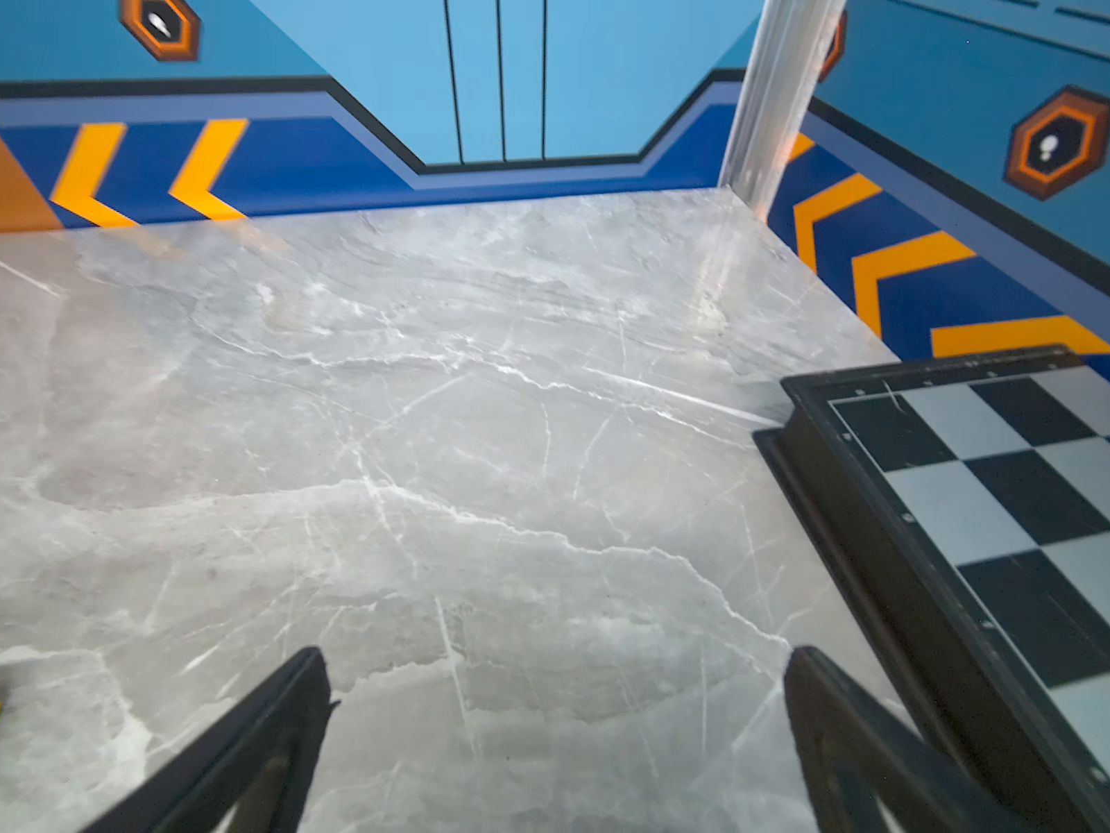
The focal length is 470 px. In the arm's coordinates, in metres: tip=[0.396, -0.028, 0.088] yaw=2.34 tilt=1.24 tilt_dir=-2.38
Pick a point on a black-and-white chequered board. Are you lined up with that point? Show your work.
Black-and-white chequered board: pixel (1056, 541)
Going straight down, the gripper lands at: (551, 757)
Error right in the picture ≈ 0.181 m
Error up in the picture ≈ 0.056 m
Picture right, in the arm's axes = (cos(yaw), sin(yaw)) = (cos(2.34), sin(2.34)) = (-0.696, 0.718)
Picture up, in the arm's axes = (-sin(yaw), cos(yaw)) = (-0.718, -0.696)
Move = error right × picture right + error up × picture up = 0.181 × (-0.696, 0.718) + 0.056 × (-0.718, -0.696) = (-0.166, 0.091) m
New position = tip + move = (0.396, -0.028) + (-0.166, 0.091) = (0.230, 0.063) m
Length of the move = √((-0.166)² + 0.091²) = 0.189 m
Lined up (within 0.02 m)? 0.189 ≥ 0.02, so no
